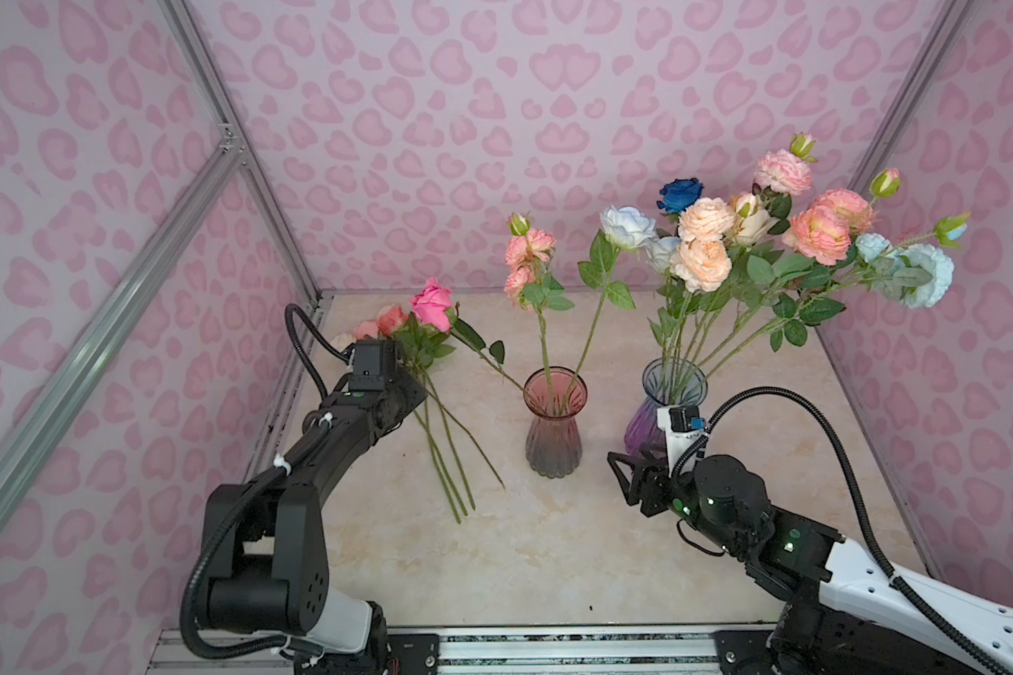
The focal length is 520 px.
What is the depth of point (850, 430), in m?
1.003
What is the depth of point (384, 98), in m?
0.923
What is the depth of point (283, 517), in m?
0.450
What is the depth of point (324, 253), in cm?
118.8
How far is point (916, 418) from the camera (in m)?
0.932
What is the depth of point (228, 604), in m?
0.440
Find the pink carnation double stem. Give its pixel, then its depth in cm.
(778, 173), 67.6 cm
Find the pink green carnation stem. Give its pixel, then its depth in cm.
(828, 232), 60.5 cm
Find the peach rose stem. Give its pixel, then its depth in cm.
(702, 263), 66.6 cm
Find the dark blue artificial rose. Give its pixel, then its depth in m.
(675, 196), 0.761 m
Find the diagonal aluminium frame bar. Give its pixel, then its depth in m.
(220, 165), 0.886 m
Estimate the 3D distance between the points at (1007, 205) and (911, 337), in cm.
27.6
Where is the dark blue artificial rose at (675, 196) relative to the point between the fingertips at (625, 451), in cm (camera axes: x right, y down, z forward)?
7.4, -37.6, -0.4
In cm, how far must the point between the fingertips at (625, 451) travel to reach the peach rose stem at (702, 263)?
29.3
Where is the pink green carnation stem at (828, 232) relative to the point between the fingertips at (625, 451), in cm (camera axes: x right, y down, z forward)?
20.9, -29.2, -16.0
